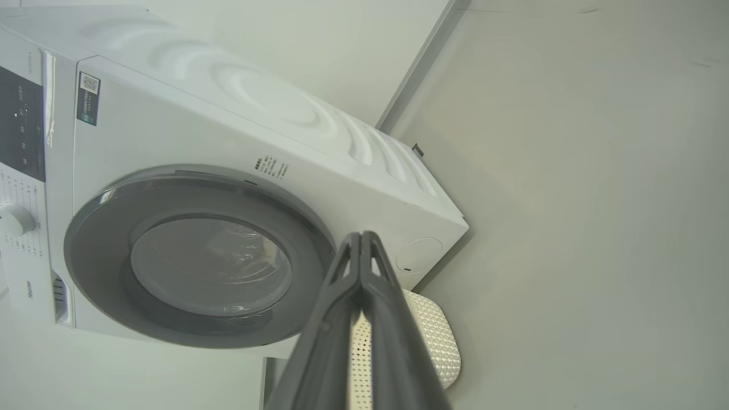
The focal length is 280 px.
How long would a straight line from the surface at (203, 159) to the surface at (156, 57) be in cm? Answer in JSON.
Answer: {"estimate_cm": 17.6}
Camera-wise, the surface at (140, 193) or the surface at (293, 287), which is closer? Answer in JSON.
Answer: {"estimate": "surface at (140, 193)"}
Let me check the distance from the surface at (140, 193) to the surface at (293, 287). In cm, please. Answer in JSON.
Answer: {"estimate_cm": 31.4}
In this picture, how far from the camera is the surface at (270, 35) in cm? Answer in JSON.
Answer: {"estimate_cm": 87.4}
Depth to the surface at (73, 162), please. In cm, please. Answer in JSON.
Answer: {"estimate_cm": 37.8}
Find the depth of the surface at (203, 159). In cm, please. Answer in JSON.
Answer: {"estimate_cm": 40.9}
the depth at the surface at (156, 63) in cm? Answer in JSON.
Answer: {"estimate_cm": 40.3}
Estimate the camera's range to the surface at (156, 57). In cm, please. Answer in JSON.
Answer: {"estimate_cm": 41.8}
